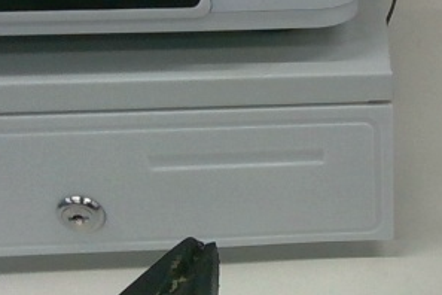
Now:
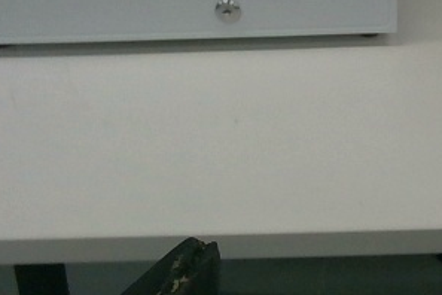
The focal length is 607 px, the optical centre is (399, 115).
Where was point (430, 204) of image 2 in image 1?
out of view
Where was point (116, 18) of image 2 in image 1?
out of view
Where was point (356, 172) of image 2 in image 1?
out of view
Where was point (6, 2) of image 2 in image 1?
out of view
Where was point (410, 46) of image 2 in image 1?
[416, 260]
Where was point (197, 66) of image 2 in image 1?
out of view
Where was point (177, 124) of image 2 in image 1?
out of view
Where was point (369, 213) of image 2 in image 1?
out of view
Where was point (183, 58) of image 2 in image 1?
out of view
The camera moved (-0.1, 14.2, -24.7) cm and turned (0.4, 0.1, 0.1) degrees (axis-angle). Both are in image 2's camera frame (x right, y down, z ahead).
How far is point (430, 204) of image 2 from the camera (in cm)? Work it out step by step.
Same point in image 1: out of view, so can't triangulate
Depth ≈ 36.4 cm
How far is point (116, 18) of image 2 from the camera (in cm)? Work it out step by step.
Same point in image 1: out of view, so can't triangulate
Depth ≈ 52.9 cm
